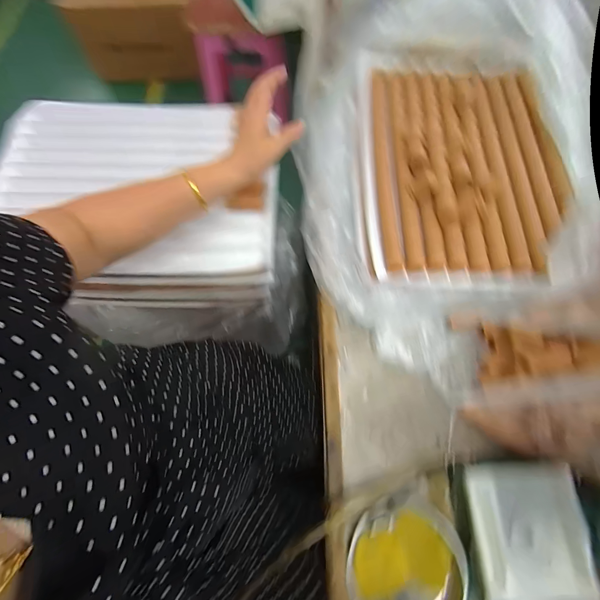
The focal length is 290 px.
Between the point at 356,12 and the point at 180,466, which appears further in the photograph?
the point at 356,12

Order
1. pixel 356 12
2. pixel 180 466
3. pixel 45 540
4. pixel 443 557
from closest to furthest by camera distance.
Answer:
pixel 45 540 → pixel 180 466 → pixel 443 557 → pixel 356 12

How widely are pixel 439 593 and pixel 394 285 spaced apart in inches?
14.38

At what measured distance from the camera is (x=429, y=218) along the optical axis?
409 millimetres

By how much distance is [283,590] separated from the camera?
0.40 metres

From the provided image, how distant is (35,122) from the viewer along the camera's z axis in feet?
1.66

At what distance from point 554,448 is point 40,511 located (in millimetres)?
493

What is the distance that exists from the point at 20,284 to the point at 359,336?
0.36m

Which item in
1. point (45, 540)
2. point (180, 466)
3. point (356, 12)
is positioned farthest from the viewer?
point (356, 12)

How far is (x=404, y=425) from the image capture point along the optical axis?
0.38 meters

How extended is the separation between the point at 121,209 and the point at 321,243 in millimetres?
268

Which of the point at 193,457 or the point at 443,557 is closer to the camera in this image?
the point at 193,457

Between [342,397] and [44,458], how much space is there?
0.32m

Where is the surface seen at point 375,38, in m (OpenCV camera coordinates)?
(0.137, -0.473, 0.518)

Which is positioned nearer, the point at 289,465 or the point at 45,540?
the point at 45,540

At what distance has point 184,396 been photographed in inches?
13.48

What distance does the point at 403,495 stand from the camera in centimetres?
34.6

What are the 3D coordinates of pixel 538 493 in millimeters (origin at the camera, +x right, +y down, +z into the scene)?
(262, 213, 316)

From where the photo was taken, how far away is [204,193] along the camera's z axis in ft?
1.26

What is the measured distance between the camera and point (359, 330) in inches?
16.61

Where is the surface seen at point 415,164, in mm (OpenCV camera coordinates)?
(173, -202, 429)

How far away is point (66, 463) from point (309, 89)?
2.244 ft

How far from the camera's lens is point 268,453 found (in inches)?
18.17
